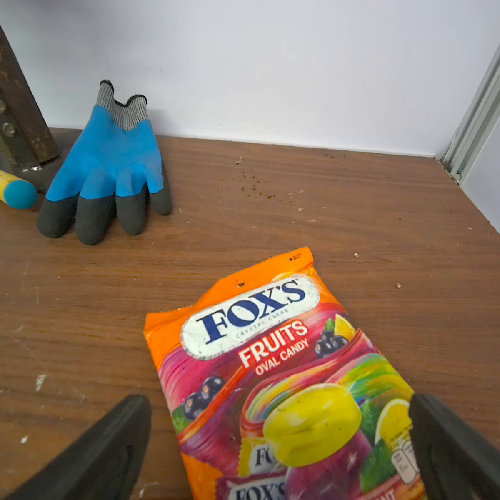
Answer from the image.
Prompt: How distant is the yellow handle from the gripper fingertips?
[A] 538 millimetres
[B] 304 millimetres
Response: B

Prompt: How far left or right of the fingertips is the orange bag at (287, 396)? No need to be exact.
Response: right: 10 millimetres

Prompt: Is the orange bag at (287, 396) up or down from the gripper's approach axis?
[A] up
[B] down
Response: B

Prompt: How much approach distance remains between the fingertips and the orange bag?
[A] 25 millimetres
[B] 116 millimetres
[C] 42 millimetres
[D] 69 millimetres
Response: C

